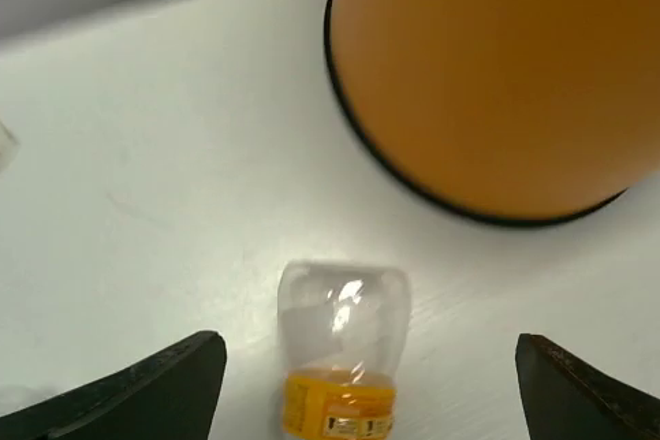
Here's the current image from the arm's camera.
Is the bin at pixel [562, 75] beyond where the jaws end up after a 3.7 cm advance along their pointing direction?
Yep
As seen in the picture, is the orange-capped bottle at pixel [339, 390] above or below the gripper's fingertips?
Below
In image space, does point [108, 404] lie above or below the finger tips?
Below
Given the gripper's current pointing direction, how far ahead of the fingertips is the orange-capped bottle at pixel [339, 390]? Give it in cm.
3.9
